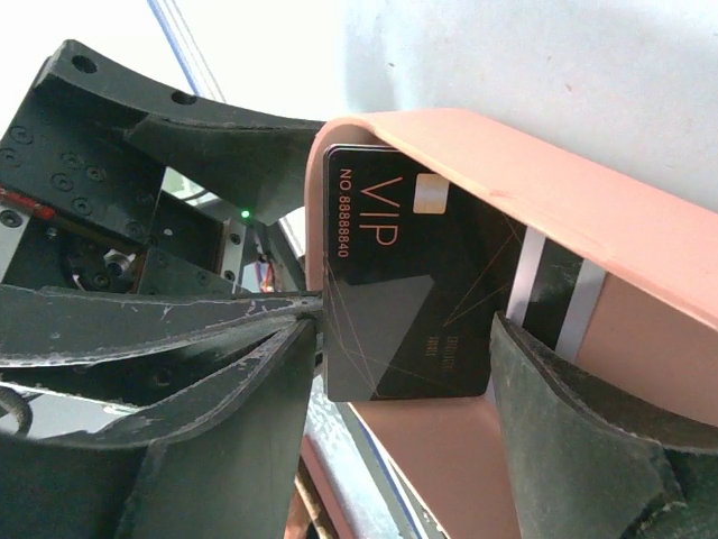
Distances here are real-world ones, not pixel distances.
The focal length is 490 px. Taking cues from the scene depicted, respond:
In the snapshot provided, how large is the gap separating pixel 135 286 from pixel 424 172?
0.122 meters

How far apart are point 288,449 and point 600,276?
86 mm

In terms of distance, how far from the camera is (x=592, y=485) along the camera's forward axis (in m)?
0.067

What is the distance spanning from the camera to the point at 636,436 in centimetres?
6.0

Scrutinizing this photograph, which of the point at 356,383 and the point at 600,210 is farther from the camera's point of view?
the point at 356,383

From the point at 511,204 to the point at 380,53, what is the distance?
11.4 centimetres

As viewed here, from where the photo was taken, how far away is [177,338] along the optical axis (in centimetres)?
14.5

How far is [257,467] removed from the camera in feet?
0.311

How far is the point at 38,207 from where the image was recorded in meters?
0.171

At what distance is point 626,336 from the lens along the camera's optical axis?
11.1cm

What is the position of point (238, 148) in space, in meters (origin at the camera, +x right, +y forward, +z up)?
(-0.046, 0.194, 0.047)

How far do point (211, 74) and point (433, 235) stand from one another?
35.3cm

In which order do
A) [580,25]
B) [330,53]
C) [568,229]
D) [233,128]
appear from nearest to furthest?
[568,229], [580,25], [233,128], [330,53]

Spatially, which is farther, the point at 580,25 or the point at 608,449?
the point at 580,25

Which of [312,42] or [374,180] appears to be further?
[312,42]

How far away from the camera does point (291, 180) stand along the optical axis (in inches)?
8.21

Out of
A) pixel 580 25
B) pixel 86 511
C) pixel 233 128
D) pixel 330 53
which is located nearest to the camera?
pixel 86 511

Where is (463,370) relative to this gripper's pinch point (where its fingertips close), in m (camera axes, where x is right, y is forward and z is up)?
(0.020, 0.002, -0.015)

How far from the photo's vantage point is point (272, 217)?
0.231m

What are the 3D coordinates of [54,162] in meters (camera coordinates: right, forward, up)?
(-0.104, 0.176, 0.037)

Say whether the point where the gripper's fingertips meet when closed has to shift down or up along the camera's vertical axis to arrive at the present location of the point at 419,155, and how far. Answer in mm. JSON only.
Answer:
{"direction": "up", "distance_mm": 42}

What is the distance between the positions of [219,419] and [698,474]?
6.4cm

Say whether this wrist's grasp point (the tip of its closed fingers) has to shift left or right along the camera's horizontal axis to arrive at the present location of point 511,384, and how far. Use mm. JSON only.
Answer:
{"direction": "right", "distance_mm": 25}

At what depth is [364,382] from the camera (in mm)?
154

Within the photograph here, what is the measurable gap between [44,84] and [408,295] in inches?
5.74

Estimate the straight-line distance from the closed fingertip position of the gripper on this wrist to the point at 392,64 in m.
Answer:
0.091

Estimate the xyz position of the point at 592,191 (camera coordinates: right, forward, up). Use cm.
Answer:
(4.6, 9.0, 1.5)
